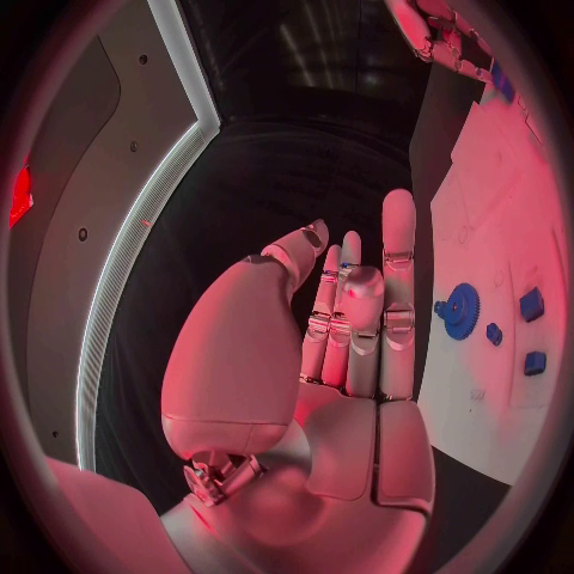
the point at <377, 251> distance from viewpoint - 60 centimeters.
camera-to-point at <193, 300> distance - 73 centimeters.
the point at <251, 114> vs the point at <258, 157> closest - The point at <258, 157>.
Distance (the point at <273, 121>, the point at <251, 114>) - 24 centimeters.
depth at the point at <257, 145> - 101 centimeters.
